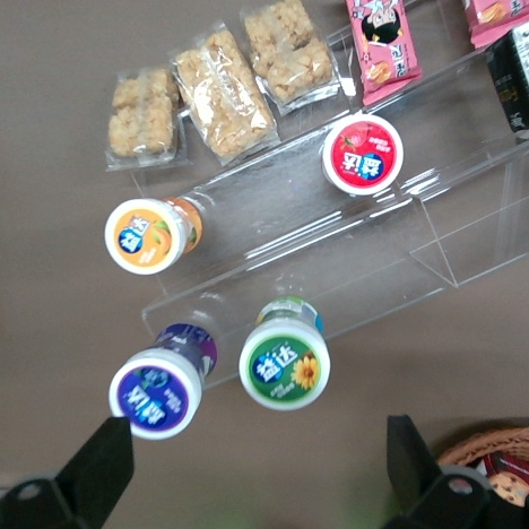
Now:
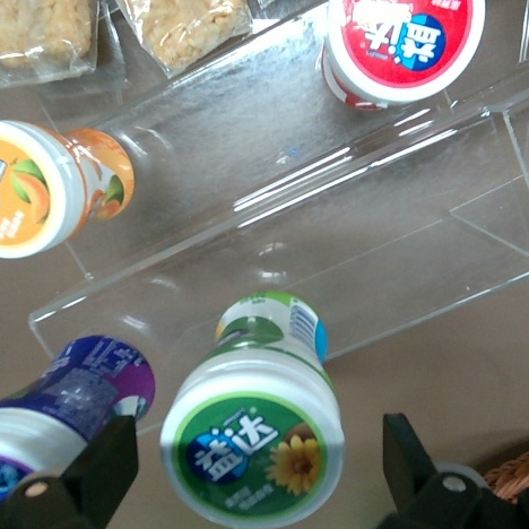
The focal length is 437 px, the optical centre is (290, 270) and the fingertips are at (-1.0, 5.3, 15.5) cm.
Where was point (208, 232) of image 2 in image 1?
[252, 262]
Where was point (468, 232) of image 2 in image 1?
[404, 264]
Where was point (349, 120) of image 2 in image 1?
[337, 195]
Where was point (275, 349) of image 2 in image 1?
[295, 319]
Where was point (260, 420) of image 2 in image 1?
[289, 348]
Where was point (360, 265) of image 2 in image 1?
[342, 283]
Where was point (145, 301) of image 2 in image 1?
[213, 303]
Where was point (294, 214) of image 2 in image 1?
[304, 252]
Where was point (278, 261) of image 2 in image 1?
[293, 280]
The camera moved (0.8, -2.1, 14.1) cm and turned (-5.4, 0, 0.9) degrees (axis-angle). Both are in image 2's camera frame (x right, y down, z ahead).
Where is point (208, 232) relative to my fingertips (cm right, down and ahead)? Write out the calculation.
In image 1: (252, 262)
Lens distortion: small
Without the rotation = (252, 262) rotated by (5.4, 0, -0.9) degrees = (251, 221)
Parallax in x = 251 - 208 = 43 px
Pixels from centre = 251 - 290 = -39 px
Depth = (focal length * move right - pixels from centre * move ahead) / parallax = (437 * 0.8 - (-39) * 14.1) / 43 = (349.6 - (-549.9)) / 43 = 899.5 / 43 = 20.9 cm
Right of the camera = (x - centre x) * depth / focal length = (208 - 290) * 20.9 / 437 = -3.9 cm
Down from the camera = (y - centre y) * depth / focal length = (232 - 270) * 20.9 / 437 = -1.8 cm
From the fingertips = (right, down, depth) - fingertips = (-3.9, -1.8, 20.9) - (-1.0, 5.3, 15.5) = (-2.9, -7.1, 5.4) cm
If I closed now, would that point be between the fingertips? no
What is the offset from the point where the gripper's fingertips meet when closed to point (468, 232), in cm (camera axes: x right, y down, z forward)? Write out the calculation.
In image 1: (404, 264)
Lens distortion: small
Without the rotation = (404, 264) rotated by (5.4, 0, -0.9) degrees = (404, 221)
Parallax in x = 404 - 468 = -64 px
Pixels from centre = 404 - 290 = 114 px
Depth = (focal length * move right - pixels from centre * move ahead) / parallax = (437 * 0.8 - 114 * 14.1) / (-64) = (349.6 - 1607.4) / (-64) = -1257.8 / (-64) = 19.7 cm
Right of the camera = (x - centre x) * depth / focal length = (468 - 290) * 19.7 / 437 = 8.0 cm
Down from the camera = (y - centre y) * depth / focal length = (232 - 270) * 19.7 / 437 = -1.7 cm
From the fingertips = (right, down, depth) - fingertips = (8.0, -1.7, 19.7) - (-1.0, 5.3, 15.5) = (9.0, -7.0, 4.2) cm
If I closed now, would that point be between the fingertips? no
